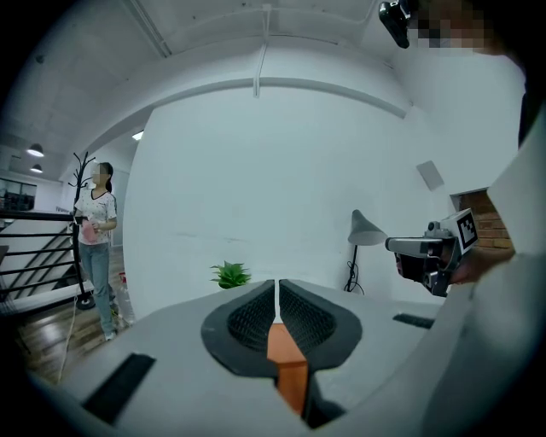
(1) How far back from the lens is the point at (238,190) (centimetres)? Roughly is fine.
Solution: The point at (238,190) sits about 67 cm away.
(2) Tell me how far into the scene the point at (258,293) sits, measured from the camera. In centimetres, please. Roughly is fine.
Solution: About 8 cm.
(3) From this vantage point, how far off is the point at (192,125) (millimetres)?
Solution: Roughly 704 mm from the viewpoint.
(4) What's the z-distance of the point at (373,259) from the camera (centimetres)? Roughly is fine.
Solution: That's 62 cm.
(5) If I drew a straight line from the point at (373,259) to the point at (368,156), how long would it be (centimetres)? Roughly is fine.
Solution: Roughly 62 cm.
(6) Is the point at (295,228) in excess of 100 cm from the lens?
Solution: No.
